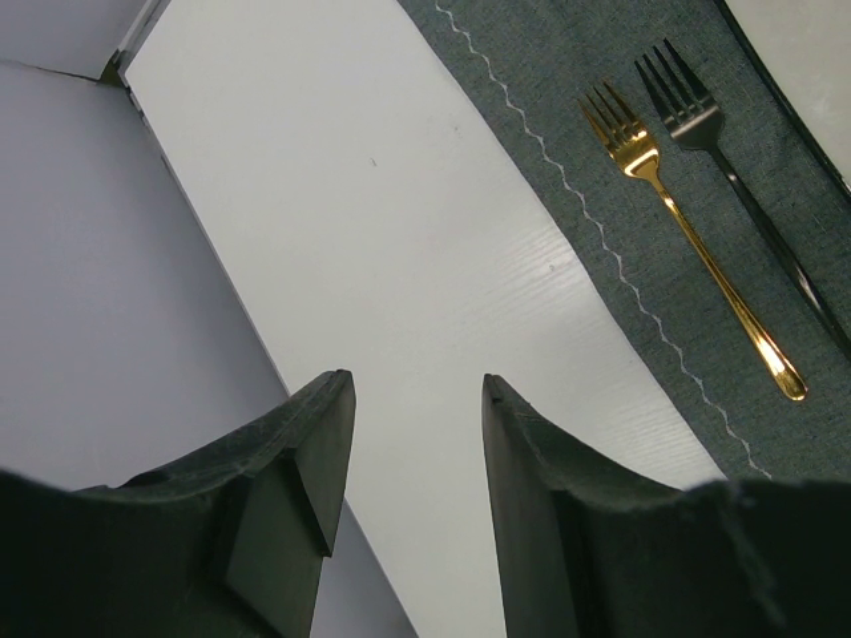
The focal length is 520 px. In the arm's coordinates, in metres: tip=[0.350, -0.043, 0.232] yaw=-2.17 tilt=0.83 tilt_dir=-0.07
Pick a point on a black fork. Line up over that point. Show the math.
Black fork: pixel (689, 112)
Where the gripper would land: (589, 291)
Offset right in the picture ≈ 0.050 m
Offset up in the picture ≈ 0.104 m
Picture right, in the arm's axes = (cos(yaw), sin(yaw)) = (cos(-2.17), sin(-2.17)) = (-0.564, -0.826)
Picture up, in the arm's axes = (-sin(yaw), cos(yaw)) = (0.826, -0.564)
Move = offset right × picture right + offset up × picture up = 0.050 × (-0.564, -0.826) + 0.104 × (0.826, -0.564) = (0.058, -0.100) m
Goal = tip + move = (0.350, -0.043) + (0.058, -0.100) = (0.408, -0.143) m
Distance to move = √(0.058² + (-0.100)²) = 0.116 m
Lined up before the move (within 0.02 m)? 0.116 ≥ 0.02, so no
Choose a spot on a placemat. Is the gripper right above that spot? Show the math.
Placemat: pixel (524, 56)
Where the gripper would land: (589, 291)
Offset right in the picture ≈ -0.047 m
Offset up in the picture ≈ 0.146 m
Picture right, in the arm's axes = (cos(yaw), sin(yaw)) = (cos(-2.17), sin(-2.17)) = (-0.564, -0.826)
Picture up, in the arm's axes = (-sin(yaw), cos(yaw)) = (0.826, -0.564)
Move = offset right × picture right + offset up × picture up = -0.047 × (-0.564, -0.826) + 0.146 × (0.826, -0.564) = (0.147, -0.044) m
Goal = tip + move = (0.350, -0.043) + (0.147, -0.044) = (0.497, -0.087) m
Distance to move = √(0.147² + (-0.044)²) = 0.153 m
Lined up (within 0.02 m)? 0.153 ≥ 0.02, so no
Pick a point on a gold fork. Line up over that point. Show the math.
Gold fork: pixel (625, 136)
Where the gripper would land: (589, 291)
Offset right in the picture ≈ 0.017 m
Offset up in the picture ≈ 0.094 m
Picture right, in the arm's axes = (cos(yaw), sin(yaw)) = (cos(-2.17), sin(-2.17)) = (-0.564, -0.826)
Picture up, in the arm's axes = (-sin(yaw), cos(yaw)) = (0.826, -0.564)
Move = offset right × picture right + offset up × picture up = 0.017 × (-0.564, -0.826) + 0.094 × (0.826, -0.564) = (0.068, -0.067) m
Goal = tip + move = (0.350, -0.043) + (0.068, -0.067) = (0.418, -0.110) m
Distance to move = √(0.068² + (-0.067)²) = 0.095 m
Lined up before the move (within 0.02 m)? 0.095 ≥ 0.02, so no
